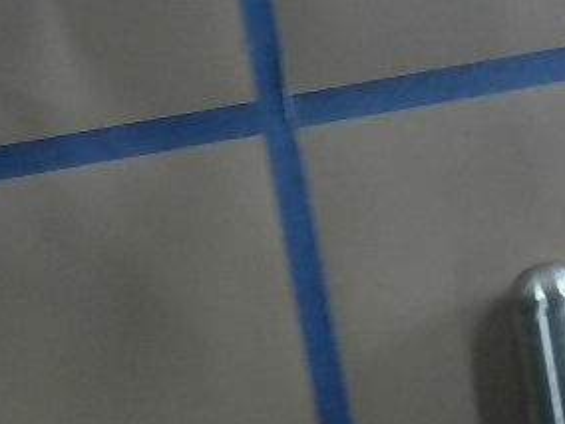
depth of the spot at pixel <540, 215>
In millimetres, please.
approx. 258 mm

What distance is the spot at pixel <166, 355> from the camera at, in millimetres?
approx. 272 mm

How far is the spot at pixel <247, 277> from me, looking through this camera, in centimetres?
approx. 26.9 cm

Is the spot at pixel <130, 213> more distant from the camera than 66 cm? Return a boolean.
false

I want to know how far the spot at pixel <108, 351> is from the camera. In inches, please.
approx. 10.8 in

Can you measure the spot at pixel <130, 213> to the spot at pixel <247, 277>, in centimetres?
approx. 3.8 cm

